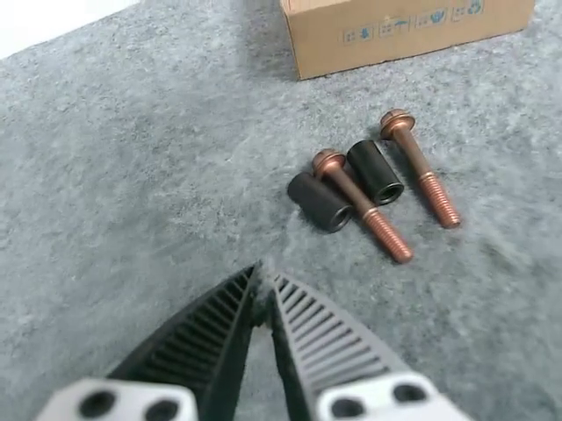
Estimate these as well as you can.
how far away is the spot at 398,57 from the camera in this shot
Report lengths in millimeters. Roughly 267 millimeters.
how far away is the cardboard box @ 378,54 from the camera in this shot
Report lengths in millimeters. Roughly 264 millimeters.
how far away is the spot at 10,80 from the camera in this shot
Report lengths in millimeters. Roughly 364 millimeters.
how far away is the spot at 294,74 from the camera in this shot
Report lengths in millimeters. Roughly 283 millimeters.
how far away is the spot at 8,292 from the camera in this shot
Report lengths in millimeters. Roughly 235 millimeters.
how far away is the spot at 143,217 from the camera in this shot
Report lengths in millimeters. Roughly 243 millimeters.
